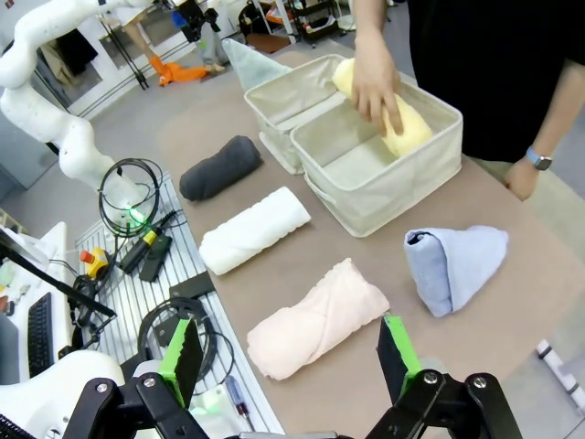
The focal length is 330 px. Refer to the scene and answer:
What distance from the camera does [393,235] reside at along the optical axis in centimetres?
59.8

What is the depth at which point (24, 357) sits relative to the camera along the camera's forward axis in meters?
0.80

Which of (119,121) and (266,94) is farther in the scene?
(119,121)

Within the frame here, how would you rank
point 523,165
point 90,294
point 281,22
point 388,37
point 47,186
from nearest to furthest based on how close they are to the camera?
point 523,165
point 90,294
point 388,37
point 281,22
point 47,186

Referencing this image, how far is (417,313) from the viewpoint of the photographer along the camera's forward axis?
50.6 centimetres

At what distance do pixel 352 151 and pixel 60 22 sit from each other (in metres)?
0.81

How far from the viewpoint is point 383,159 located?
70.0 cm

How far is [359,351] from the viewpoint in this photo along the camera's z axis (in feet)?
1.65

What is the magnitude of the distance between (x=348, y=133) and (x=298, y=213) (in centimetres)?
23.3

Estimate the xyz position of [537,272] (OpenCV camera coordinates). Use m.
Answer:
(0.428, 0.081, 0.467)

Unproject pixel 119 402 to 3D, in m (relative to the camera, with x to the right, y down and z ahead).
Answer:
(-0.054, 0.055, 0.083)

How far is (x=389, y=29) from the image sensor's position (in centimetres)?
281.6

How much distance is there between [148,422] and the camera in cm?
8.7

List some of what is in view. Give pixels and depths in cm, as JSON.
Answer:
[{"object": "yellow towel", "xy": [407, 133], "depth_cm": 56.5}, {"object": "bin", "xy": [384, 183], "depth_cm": 52.4}, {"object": "pink towel", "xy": [320, 315], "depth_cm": 47.1}]

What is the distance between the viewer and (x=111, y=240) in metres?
1.06

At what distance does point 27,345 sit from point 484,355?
1286 millimetres

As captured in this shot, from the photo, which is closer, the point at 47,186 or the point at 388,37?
the point at 388,37

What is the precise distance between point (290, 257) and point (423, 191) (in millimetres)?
289
